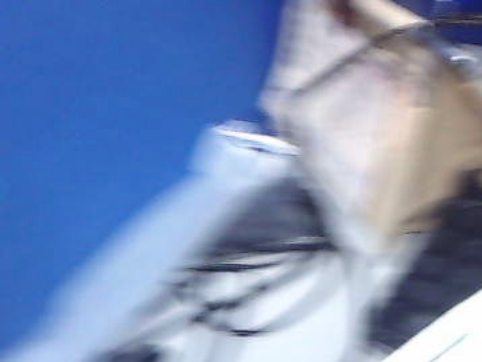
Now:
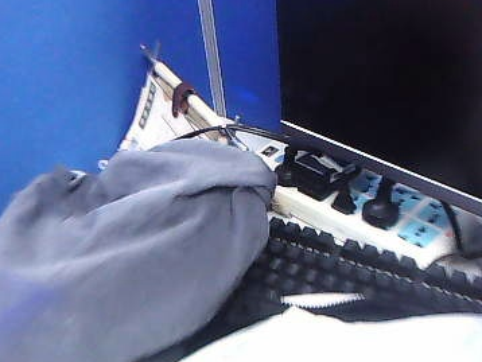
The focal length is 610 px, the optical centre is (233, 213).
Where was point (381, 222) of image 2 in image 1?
out of view
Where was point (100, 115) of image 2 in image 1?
[226, 54]
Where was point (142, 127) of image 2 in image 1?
[285, 63]
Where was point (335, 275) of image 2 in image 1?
out of view
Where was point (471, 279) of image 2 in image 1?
out of view
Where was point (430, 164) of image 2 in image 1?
out of view
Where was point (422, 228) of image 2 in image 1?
out of view
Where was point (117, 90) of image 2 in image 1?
[248, 14]
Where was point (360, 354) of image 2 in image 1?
out of view
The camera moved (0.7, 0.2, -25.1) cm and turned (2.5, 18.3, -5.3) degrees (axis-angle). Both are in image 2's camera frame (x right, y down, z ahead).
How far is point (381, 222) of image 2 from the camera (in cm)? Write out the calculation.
Match in image 1: out of view, so can't triangulate
Depth by eye ≈ 66.3 cm
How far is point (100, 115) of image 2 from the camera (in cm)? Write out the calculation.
Match in image 1: (226, 54)
Lens distortion: small
With the camera's turn undone = (226, 54) rotated by (-2.5, -18.3, 5.3) degrees = (40, 65)
Shift in x = 40 − 100 = -60 px
Pixels from centre = 40 − 233 = -193 px
Depth = (focal length × move right − pixels from centre × move ahead) ÷ shift = (610 × 0.7 − (-193) × (-25.1)) ÷ (-60) = (427 − 4844.3) ÷ (-60) = -4417.3 ÷ (-60) = 73.6 cm
